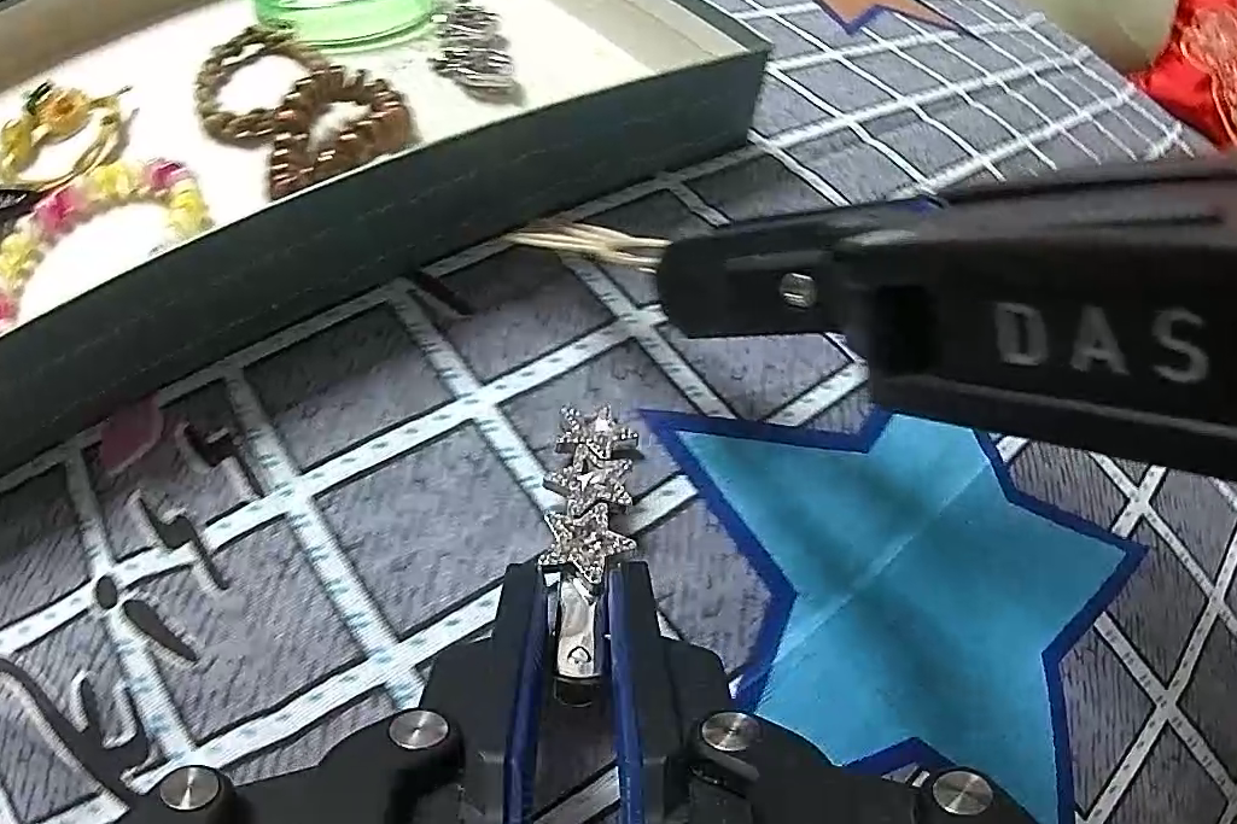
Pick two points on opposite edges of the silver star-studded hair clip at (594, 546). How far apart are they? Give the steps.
True span ≈ 1.6 cm
Endpoints: (551, 546), (636, 547)
Span in pixels = √((636 − 551)² + (547 − 546)²) = 85 px
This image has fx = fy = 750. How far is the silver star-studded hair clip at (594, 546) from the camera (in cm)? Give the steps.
Distance = focal length × true span / span in pixels = 750 × 1.6 / 85 = 14.1 cm
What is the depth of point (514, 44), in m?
0.24
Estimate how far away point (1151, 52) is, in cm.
73.8
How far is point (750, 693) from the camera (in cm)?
12.7
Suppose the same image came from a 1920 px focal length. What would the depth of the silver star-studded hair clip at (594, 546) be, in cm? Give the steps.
Distance = focal length × true span / span in pixels = 1920 × 1.6 / 85 = 36.1 cm
